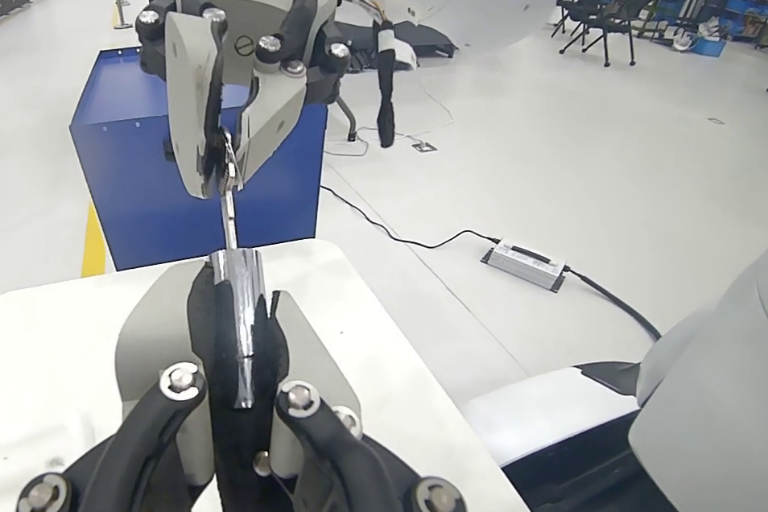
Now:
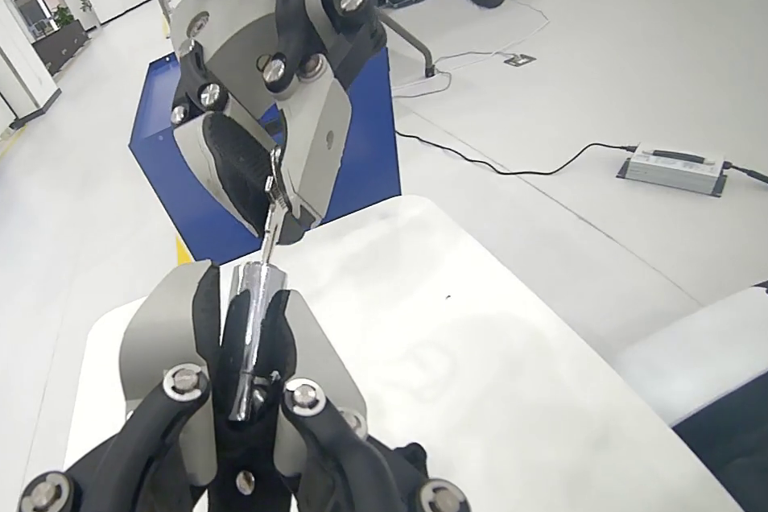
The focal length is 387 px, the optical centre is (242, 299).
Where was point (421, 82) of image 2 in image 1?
[343, 144]
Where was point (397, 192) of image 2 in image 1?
[312, 235]
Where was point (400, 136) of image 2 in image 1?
[321, 186]
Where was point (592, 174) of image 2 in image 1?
[462, 255]
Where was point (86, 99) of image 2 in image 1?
[12, 62]
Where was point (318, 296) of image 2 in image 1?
hidden
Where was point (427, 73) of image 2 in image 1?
[349, 138]
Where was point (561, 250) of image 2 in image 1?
[430, 312]
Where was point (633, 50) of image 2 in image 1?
[512, 161]
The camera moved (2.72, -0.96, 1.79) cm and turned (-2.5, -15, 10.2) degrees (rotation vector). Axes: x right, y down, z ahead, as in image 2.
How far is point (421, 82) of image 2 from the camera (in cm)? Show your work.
Same point in image 1: (343, 144)
Lens distortion: small
Without the rotation = (343, 144) rotated by (2.5, 15, -10.2) degrees = (429, 80)
Shift in x = 429 − 421 = 8 px, too small to triangulate
Depth by eye ≈ 220.3 cm
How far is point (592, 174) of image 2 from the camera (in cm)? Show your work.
Same point in image 1: (462, 255)
Lens distortion: too large to triangulate
Depth by eye ≈ 130.3 cm
